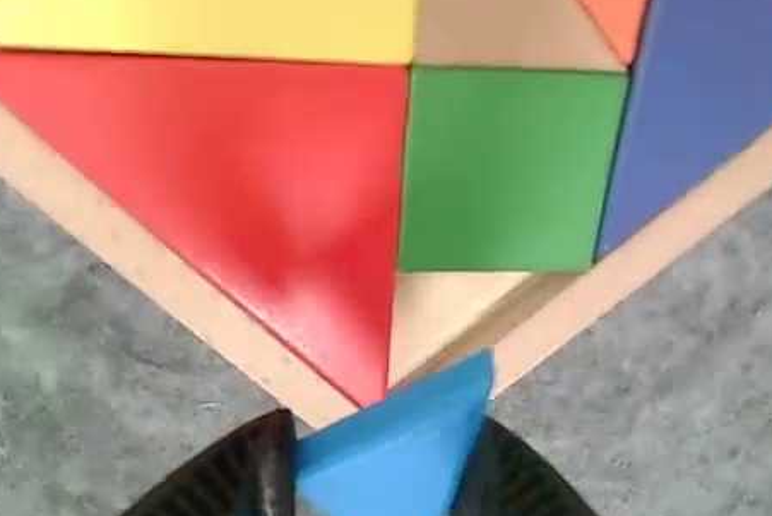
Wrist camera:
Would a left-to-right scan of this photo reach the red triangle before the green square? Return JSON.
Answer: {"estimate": "yes"}
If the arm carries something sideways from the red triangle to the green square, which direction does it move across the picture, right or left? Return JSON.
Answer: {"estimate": "right"}
